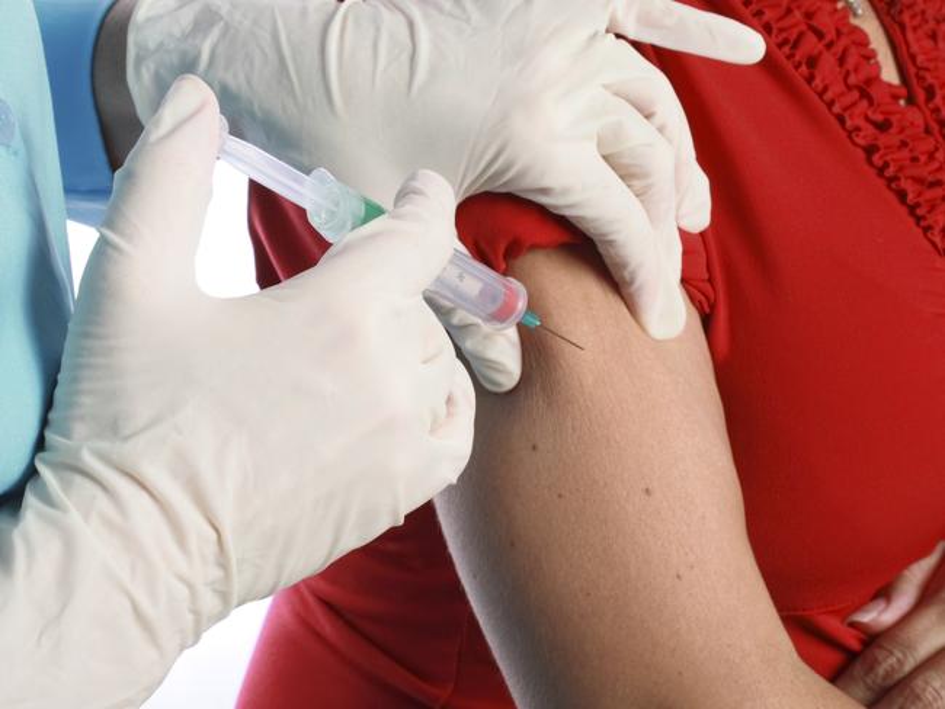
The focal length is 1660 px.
Q1. In this image, is pixel 846,455 over 10 inches away from the camera?
A: No
B: Yes
A1. B

Q2. Pick the farther one: pixel 428,577 or the syringe at 359,211.
A: the syringe at 359,211
B: pixel 428,577
A2. B

Q3. From where the camera is, is pixel 851,180 the more distant one compared to pixel 349,455?
A: Yes
B: No
A3. A

Q4. What's the straight distance from the syringe at 359,211 over to pixel 428,577?
A: 1.7 inches
B: 3.4 inches
C: 6.8 inches
A4. C

Q5. How long would a straight line from pixel 851,180 to pixel 349,455 be?
A: 9.1 inches
B: 6.2 inches
C: 4.3 inches
A5. A

